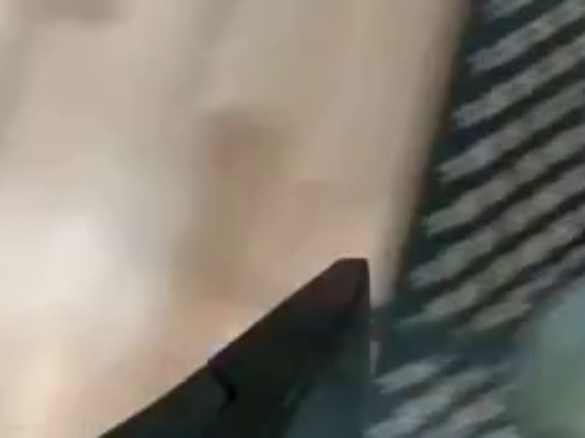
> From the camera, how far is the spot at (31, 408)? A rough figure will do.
Approximately 371 millimeters.
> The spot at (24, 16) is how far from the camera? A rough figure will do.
Approximately 341 millimeters.
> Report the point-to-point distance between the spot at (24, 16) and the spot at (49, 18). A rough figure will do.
Approximately 9 millimeters.
